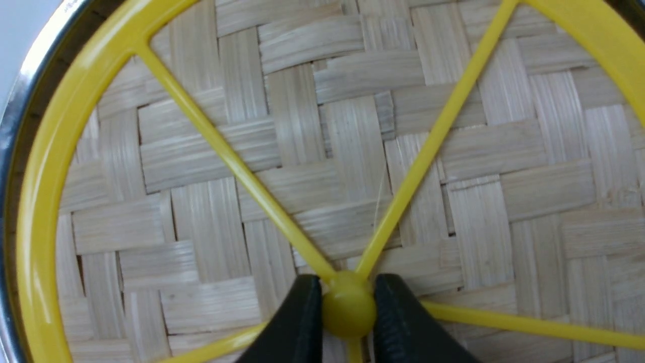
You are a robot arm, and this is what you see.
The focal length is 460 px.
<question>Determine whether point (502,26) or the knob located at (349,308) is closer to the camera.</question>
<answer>The knob located at (349,308)</answer>
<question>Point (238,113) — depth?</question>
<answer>Approximately 12.8 centimetres</answer>
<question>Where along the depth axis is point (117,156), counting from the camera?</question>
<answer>Approximately 13.2 centimetres</answer>
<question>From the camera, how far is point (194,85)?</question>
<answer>Approximately 13.2 centimetres</answer>
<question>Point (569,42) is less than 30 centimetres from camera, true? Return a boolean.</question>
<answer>True</answer>
